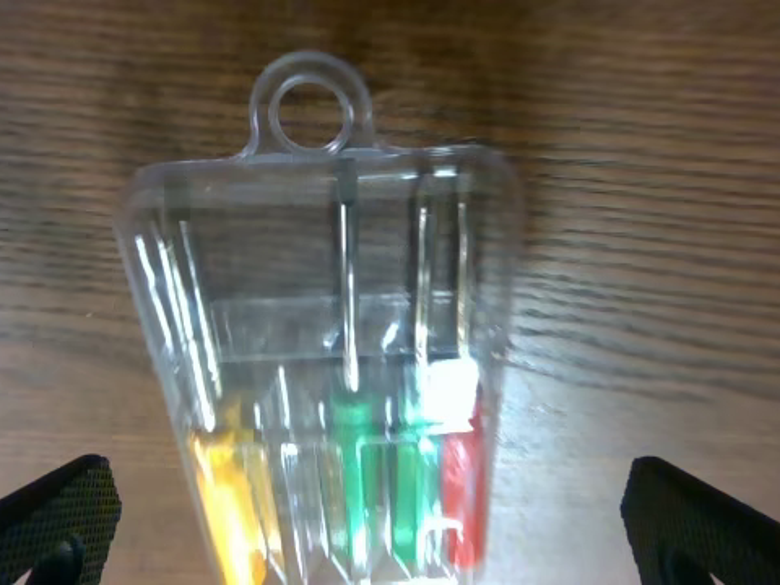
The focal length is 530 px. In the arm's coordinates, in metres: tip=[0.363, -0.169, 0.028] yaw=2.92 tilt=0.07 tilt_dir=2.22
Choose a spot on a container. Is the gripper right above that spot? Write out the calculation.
Container: at (319, 259)
Where the gripper would land: (359, 372)
Error right in the picture ≈ -0.008 m
Error up in the picture ≈ 0.028 m
Picture right, in the arm's axes = (cos(yaw), sin(yaw)) = (cos(2.92), sin(2.92)) = (-0.976, 0.220)
Picture up, in the arm's axes = (-sin(yaw), cos(yaw)) = (-0.220, -0.976)
Move = error right * picture right + error up * picture up = -0.008 * (-0.976, 0.220) + 0.028 * (-0.220, -0.976) = (0.002, -0.029) m
Target = tip + move = (0.363, -0.169) + (0.002, -0.029) = (0.365, -0.198) m
Distance to move = sqrt(0.002^2 + (-0.029)^2) = 0.029 m
Lined up (within 0.02 m)? 0.029 >= 0.02, so no
